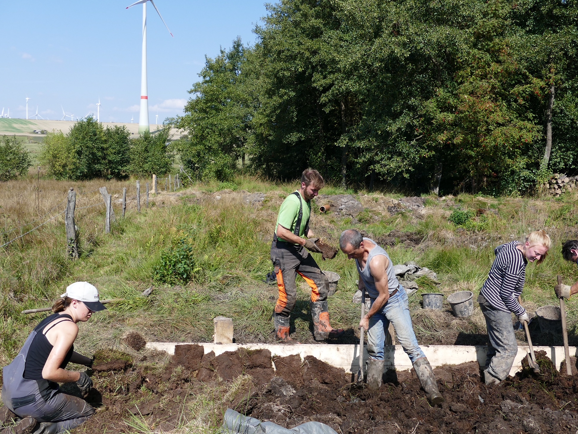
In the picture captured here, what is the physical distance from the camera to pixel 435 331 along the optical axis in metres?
5.65

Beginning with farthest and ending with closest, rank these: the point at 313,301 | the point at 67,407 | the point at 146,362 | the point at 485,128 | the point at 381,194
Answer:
the point at 381,194 > the point at 485,128 > the point at 313,301 > the point at 146,362 > the point at 67,407

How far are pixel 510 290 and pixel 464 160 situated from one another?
14.0 metres

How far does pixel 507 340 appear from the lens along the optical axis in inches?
167

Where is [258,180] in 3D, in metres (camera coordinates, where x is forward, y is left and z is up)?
(25.49, 1.61, 2.00)

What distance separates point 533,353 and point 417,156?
13.3 metres

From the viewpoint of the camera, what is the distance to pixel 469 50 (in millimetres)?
15506

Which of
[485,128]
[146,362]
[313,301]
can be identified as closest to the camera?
[146,362]

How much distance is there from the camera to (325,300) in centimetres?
536

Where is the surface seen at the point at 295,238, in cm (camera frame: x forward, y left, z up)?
(498, -7, -22)

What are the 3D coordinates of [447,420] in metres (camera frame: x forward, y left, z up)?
(3.61, -1.25, -1.59)

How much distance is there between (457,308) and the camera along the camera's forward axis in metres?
5.88

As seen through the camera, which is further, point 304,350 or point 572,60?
point 572,60

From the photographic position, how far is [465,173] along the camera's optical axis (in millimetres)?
18812

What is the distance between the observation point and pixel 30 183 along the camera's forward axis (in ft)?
79.2

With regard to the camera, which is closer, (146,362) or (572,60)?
(146,362)

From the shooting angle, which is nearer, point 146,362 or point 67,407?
point 67,407

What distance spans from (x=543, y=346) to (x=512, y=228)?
6.11 m

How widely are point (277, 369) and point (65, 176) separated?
32215 mm

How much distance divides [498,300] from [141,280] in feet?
16.1

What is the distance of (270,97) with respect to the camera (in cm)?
2325

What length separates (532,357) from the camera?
4.36m

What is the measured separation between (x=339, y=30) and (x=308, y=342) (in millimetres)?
17430
